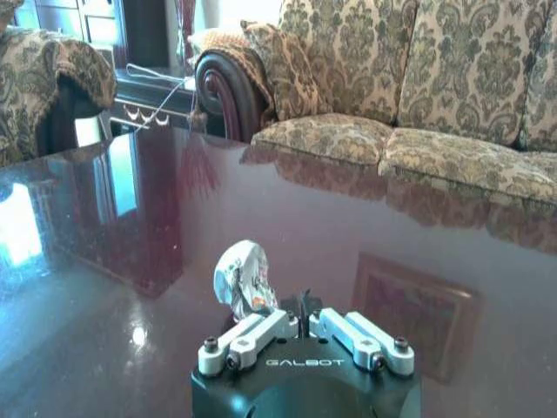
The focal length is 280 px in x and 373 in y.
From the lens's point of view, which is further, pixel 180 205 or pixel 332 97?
pixel 332 97

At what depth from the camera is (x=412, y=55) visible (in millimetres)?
1488

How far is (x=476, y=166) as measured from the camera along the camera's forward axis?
97.8 cm

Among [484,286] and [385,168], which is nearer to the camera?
[484,286]

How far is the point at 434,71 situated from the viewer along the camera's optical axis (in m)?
1.447

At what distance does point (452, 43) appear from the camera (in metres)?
1.407

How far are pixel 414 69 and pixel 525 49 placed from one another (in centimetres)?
46.3

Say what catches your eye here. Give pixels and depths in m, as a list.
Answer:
- shiny wrapper [241,276]: 0.243 m

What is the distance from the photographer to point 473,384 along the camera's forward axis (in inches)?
10.35

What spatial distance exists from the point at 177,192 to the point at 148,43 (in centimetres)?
220.2

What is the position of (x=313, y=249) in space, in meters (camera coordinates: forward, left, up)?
(0.423, -0.047, -0.042)

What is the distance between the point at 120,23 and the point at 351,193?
7.374 ft

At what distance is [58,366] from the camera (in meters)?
0.247

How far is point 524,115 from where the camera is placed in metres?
1.332

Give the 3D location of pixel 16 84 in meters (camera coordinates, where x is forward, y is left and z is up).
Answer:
(0.927, 0.875, 0.312)

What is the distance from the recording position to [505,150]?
1.218 metres

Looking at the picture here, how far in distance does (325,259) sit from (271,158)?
1.231 ft
